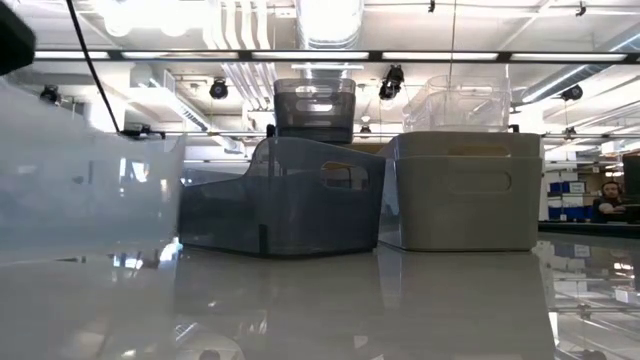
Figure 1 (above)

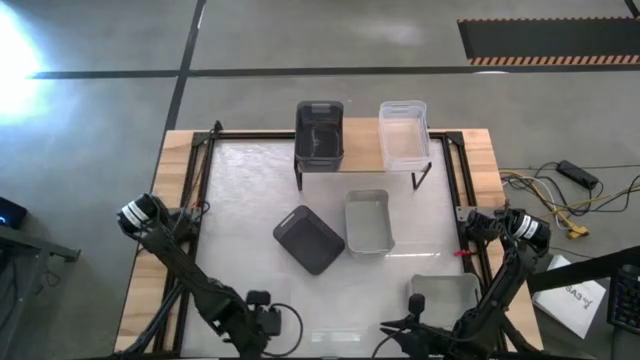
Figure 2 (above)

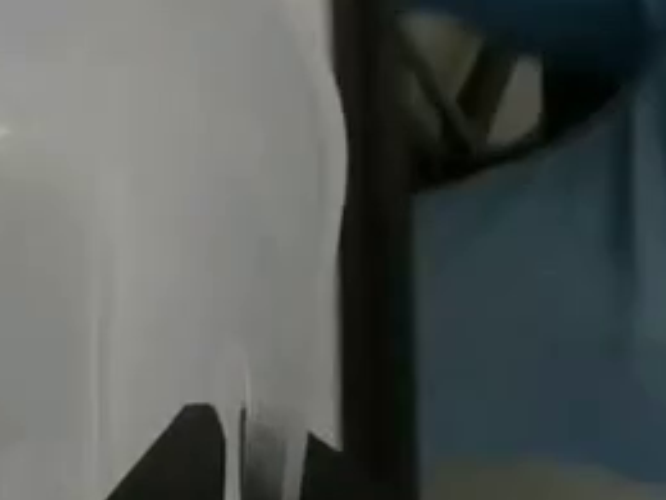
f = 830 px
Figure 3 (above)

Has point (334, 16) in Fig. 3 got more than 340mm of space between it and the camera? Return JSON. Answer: {"answer": false}
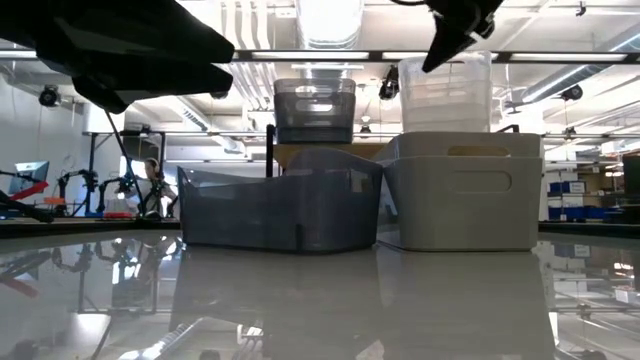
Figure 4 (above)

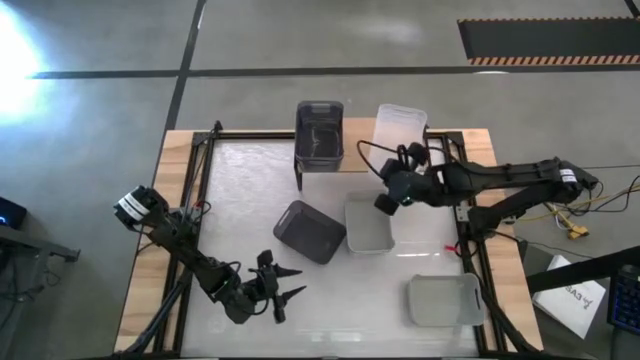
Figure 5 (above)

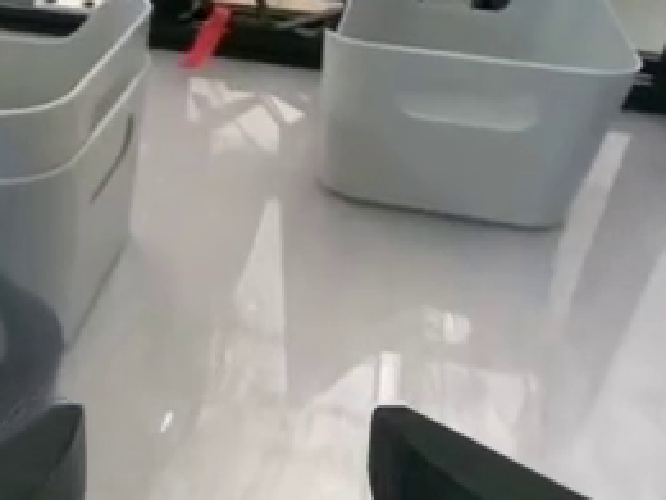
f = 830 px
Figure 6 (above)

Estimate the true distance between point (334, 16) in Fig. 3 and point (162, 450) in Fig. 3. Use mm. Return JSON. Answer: {"answer_mm": 130}
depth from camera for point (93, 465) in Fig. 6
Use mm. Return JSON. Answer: {"answer_mm": 259}
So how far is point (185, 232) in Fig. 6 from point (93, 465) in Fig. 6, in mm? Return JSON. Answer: {"answer_mm": 152}
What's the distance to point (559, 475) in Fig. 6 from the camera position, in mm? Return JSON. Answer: {"answer_mm": 291}
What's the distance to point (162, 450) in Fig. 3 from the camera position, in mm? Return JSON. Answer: {"answer_mm": 87}
